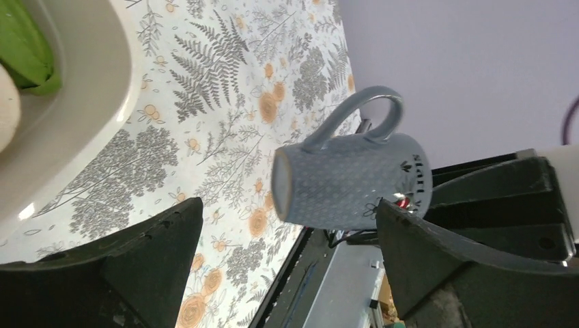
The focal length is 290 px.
1. Which side of the white dish at (x=71, y=121) would you tap to send it away from the middle of the picture, right or left?
1) left
2) right
2)
2. If the wrist turned the camera toward the white dish at (x=71, y=121), would it be turning left or right?
1) right
2) left
2)
